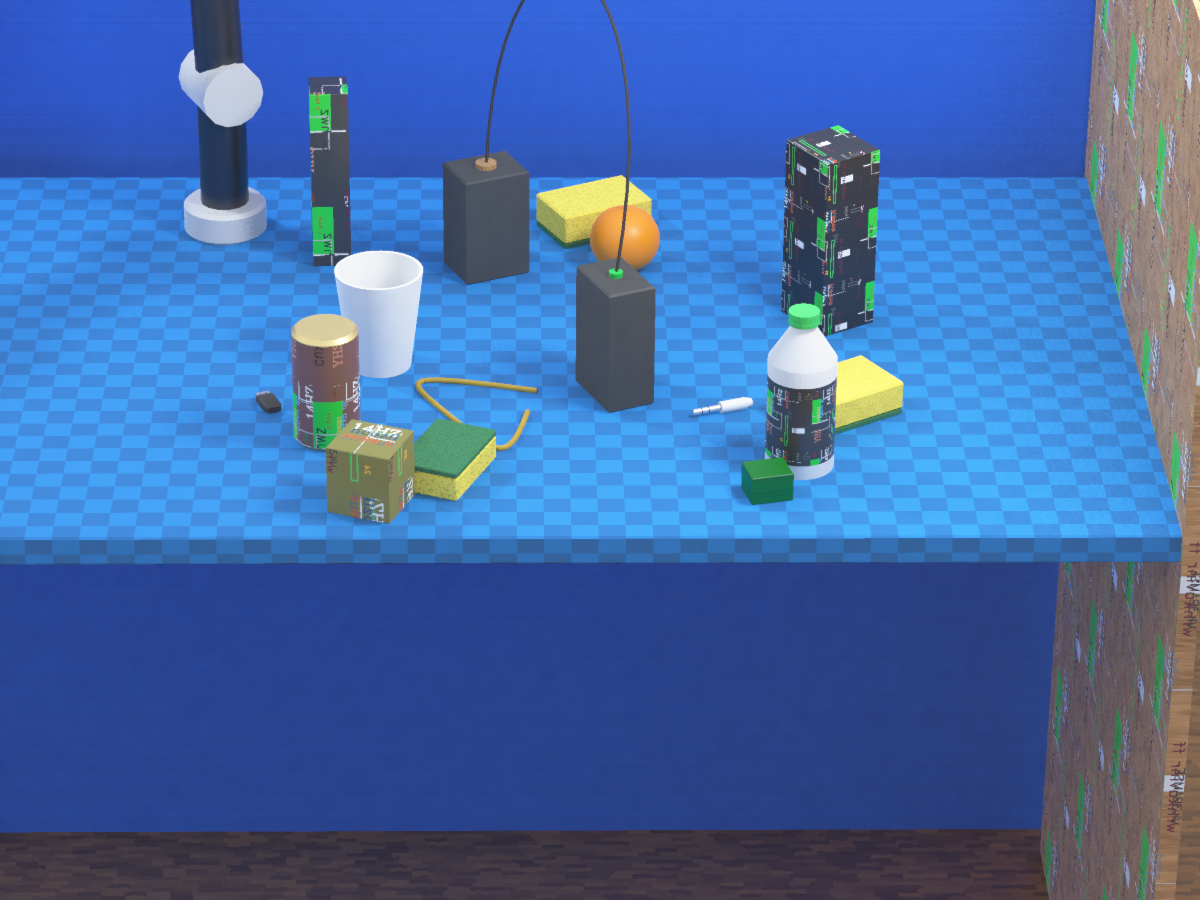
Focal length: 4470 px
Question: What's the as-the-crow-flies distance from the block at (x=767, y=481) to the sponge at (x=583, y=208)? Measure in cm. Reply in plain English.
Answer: Best guess: 61 cm.

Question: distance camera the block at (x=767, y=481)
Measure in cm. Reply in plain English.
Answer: Roughly 430 cm from the viewpoint.

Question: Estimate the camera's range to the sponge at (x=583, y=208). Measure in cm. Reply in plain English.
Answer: 480 cm.

